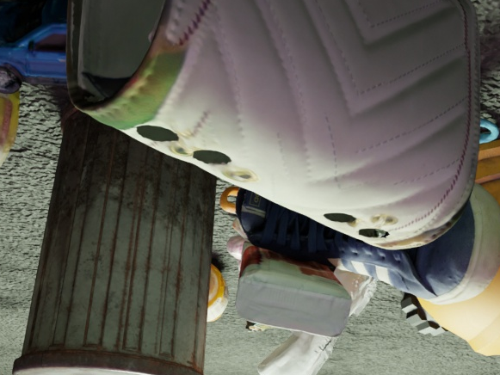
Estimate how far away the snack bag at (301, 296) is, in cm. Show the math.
Endpoints: (238, 281), (351, 303)
True span ≈ 9.1 cm
Span in the image = √((351 - 238)² + (303 - 281)²) = 115 px
Focal length ≈ 790 px
Depth = focal length · true span / span in the image = 790 · 9.1 / 115 = 62.5 cm
